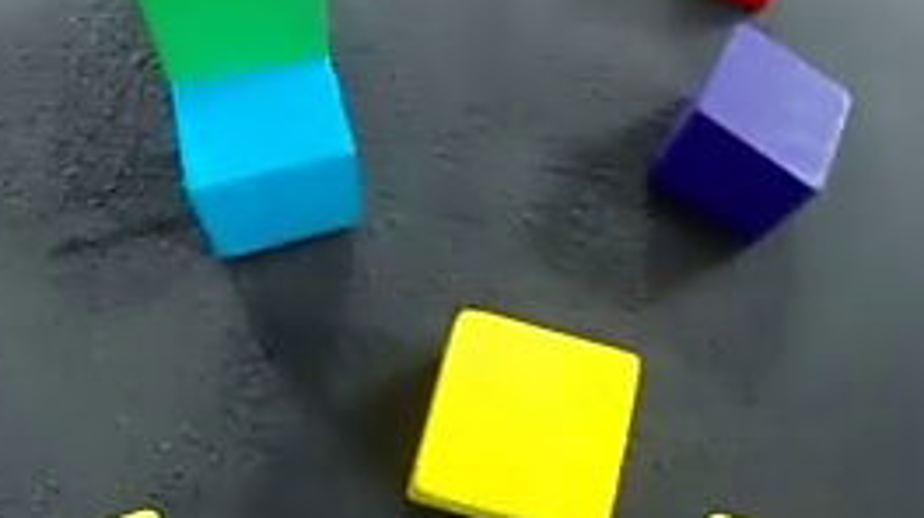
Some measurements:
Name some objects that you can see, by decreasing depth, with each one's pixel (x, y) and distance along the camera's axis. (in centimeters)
- purple cube: [764, 131]; 13.6 cm
- blue cube: [267, 159]; 12.5 cm

